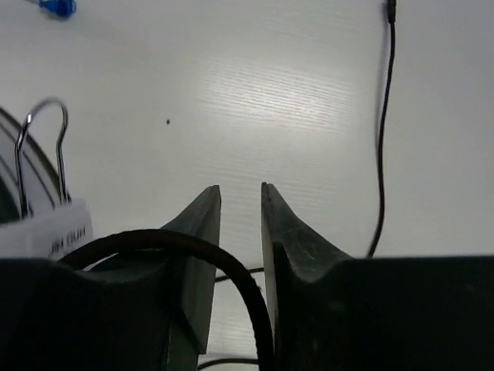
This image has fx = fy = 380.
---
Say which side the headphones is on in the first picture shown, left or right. Left.
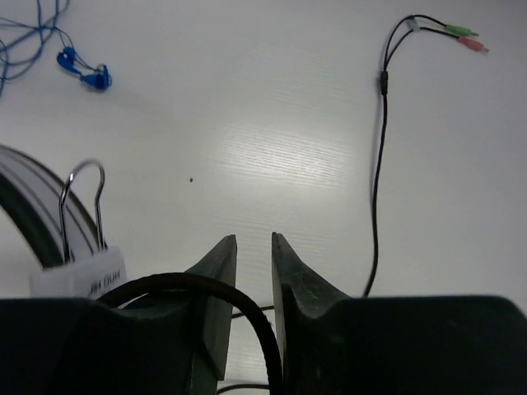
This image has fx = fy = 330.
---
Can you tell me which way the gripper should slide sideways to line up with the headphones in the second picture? Left.
